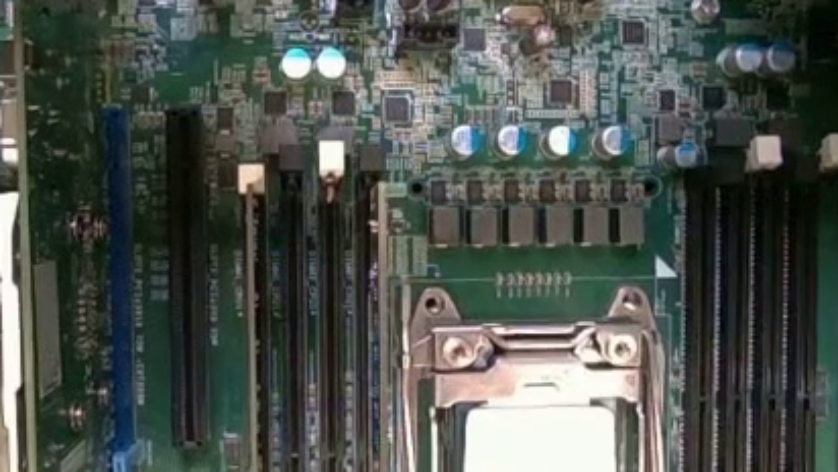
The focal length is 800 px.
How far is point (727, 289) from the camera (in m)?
0.225
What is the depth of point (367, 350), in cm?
22.0
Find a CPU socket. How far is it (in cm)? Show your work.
Pixel: (533, 430)
Edge pixels: (405, 452), (663, 437)
Size in the image = √((663 - 405)² + (452 - 437)²) = 258 px
True size ≈ 7.3 cm
Depth = focal length · true size / size in the image = 800 · 7.3 / 258 = 22.6 cm
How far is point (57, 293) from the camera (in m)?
0.165
